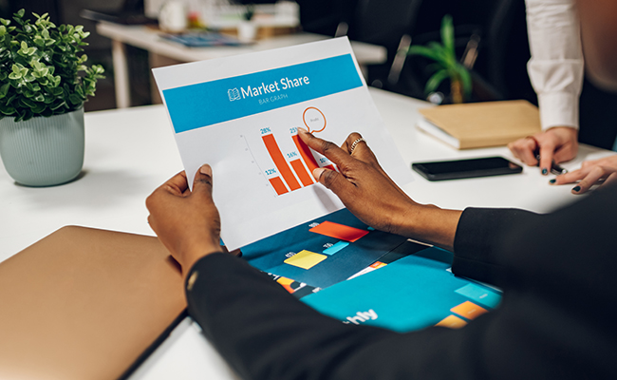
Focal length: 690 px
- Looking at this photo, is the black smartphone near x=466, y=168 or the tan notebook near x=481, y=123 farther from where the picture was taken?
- the tan notebook
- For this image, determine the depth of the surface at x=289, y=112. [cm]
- 71.6 centimeters
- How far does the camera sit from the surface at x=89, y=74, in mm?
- 803 millimeters
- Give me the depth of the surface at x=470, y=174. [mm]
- 872 millimeters
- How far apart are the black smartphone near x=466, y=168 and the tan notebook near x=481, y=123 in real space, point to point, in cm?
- 18.1 centimeters
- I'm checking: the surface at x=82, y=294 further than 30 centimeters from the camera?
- yes
